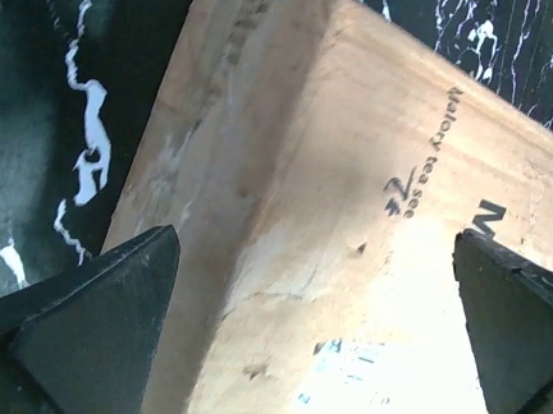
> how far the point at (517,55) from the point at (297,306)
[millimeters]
approx. 281 mm
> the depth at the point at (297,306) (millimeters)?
approx. 161 mm
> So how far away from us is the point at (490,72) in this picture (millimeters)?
approx. 328 mm
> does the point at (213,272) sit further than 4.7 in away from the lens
yes
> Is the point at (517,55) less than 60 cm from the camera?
yes
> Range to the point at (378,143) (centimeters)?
approx. 15.5 cm
